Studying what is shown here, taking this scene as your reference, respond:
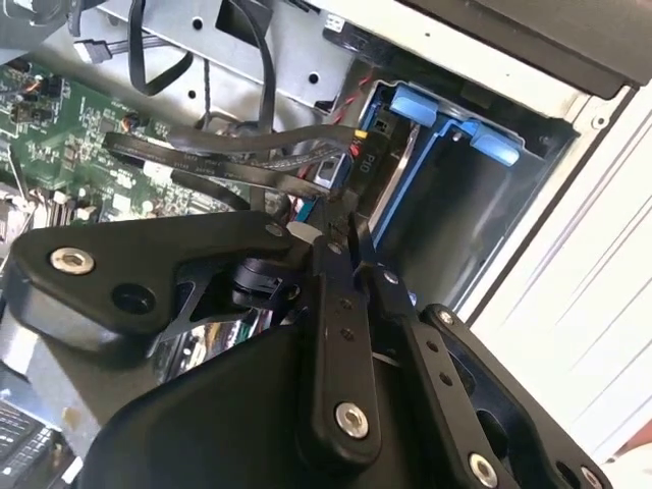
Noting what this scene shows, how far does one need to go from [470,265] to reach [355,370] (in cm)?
11.7

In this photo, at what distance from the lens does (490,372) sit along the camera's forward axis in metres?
0.10

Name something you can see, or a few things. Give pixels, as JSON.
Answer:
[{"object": "flat black wire", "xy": [235, 168]}]

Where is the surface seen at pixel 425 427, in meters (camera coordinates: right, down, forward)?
(0.018, 0.033, 0.073)

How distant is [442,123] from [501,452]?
12.9 centimetres

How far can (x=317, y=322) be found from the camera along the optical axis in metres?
0.09

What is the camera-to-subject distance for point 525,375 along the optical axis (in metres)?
0.36

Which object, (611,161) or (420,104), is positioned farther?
(611,161)

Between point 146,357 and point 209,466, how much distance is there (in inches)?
0.96

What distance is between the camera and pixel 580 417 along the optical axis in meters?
0.38

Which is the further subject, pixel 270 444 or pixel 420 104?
pixel 420 104

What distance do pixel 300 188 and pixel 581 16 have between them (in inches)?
3.99

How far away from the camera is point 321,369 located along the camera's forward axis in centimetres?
7.2

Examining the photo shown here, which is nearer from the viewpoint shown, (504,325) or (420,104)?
(420,104)

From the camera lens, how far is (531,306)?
34.0 cm

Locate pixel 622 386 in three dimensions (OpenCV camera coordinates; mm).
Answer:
(269, 129, 360)

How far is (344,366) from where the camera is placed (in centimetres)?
7.5

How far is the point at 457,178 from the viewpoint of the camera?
0.755 ft
